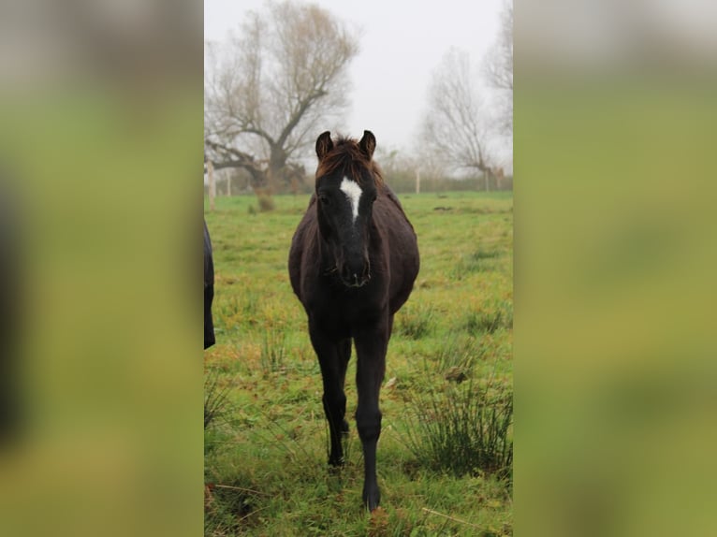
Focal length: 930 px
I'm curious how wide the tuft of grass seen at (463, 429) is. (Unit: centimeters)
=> About 38.2 centimeters, judging by the image.
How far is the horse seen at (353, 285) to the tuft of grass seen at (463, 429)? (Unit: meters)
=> Just about 0.704 meters.
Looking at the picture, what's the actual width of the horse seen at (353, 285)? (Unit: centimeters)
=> 44.8 centimeters, roughly.
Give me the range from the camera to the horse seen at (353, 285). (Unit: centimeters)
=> It's about 310.5 centimeters away.
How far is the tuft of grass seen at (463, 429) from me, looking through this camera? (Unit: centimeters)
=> Around 335.0 centimeters.
